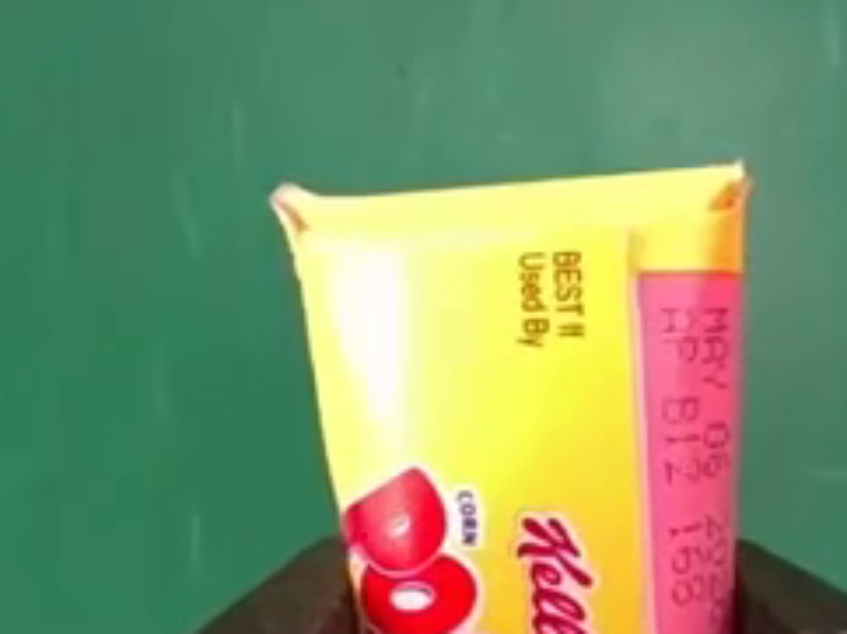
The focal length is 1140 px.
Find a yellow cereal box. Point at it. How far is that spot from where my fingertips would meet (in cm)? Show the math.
Where the fingertips would meet: pixel (538, 587), depth ≈ 11.0 cm
Yellow cereal box: pixel (519, 306), depth ≈ 8.7 cm
Forward = object depth - fingertip depth = 8.7 - 11.0 = -2.3 cm
Right of the fingertips ≈ -0.3 cm
Down from the fingertips ≈ -2.5 cm
Distance = sqrt(forward^2 + right^2 + down^2) = sqrt((-2.3)^2 + (-0.3)^2 + (-2.5)^2) = 3.4 cm
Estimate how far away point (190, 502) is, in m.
0.232
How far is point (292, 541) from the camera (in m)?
0.230
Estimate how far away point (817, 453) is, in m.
0.220
